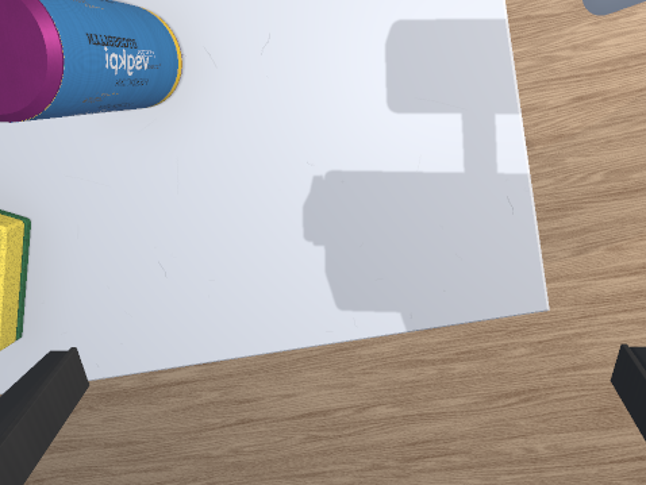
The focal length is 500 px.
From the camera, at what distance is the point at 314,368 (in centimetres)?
145.0

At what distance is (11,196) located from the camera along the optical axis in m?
0.41

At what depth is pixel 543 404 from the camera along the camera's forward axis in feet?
4.40

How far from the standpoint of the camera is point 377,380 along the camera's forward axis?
4.665 feet

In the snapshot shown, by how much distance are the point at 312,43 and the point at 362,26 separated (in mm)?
35

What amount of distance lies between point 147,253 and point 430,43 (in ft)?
0.85

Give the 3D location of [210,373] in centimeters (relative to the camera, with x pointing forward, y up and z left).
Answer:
(152.6, -38.1, 32.1)

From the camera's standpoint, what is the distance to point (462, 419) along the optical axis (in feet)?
4.62

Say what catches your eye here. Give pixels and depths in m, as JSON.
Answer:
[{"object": "can", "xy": [45, 49], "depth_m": 0.232}]

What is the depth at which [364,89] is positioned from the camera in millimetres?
325

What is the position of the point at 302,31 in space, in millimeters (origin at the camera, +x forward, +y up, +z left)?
(322, 138, 13)

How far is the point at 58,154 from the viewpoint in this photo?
38.6 centimetres

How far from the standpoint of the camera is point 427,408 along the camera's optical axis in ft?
4.66

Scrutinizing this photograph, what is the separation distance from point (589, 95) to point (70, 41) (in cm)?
113.3
